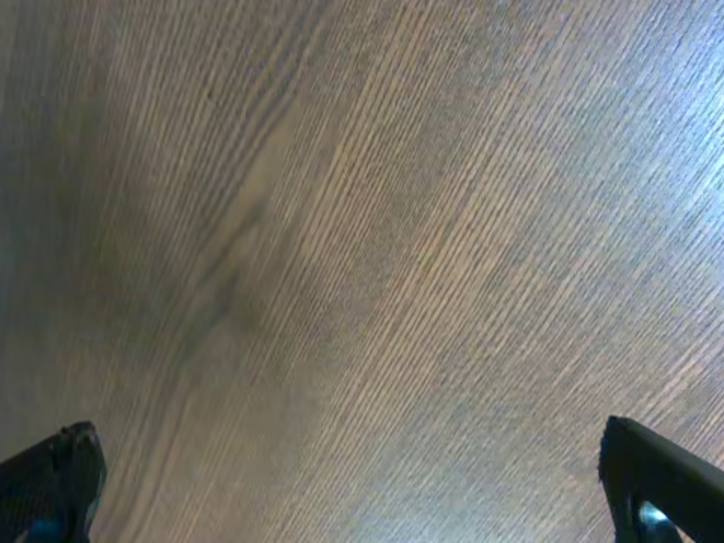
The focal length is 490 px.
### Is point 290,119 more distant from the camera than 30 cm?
No.

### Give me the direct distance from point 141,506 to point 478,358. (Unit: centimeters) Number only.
21.2

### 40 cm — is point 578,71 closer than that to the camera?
Yes.

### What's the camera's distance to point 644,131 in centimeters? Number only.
17.7

